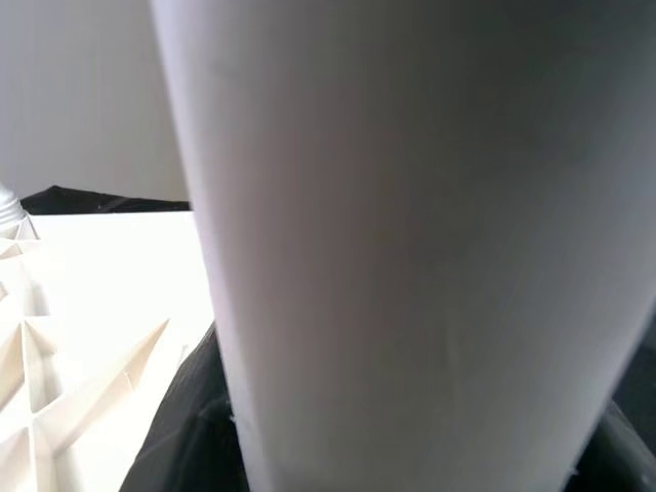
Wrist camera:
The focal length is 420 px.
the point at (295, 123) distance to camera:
0.049 m
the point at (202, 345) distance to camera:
0.073 m
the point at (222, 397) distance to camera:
0.064 m
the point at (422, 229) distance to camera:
0.049 m
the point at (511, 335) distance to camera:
0.054 m
